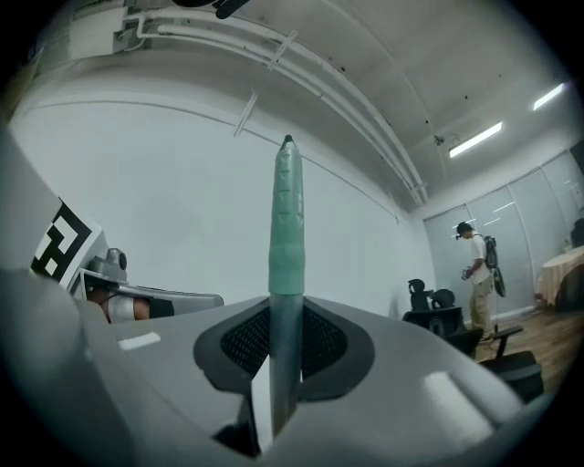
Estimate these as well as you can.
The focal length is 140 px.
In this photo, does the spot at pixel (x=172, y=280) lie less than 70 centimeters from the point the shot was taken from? Yes.
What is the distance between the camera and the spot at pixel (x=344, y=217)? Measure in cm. 107.8 centimeters.
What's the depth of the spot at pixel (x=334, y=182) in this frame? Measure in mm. 1159 millimeters.
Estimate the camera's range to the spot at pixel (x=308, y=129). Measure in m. 1.334 meters.
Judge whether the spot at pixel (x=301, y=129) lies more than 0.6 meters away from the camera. Yes.
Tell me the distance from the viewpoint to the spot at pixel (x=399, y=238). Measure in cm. 173.7 centimeters.
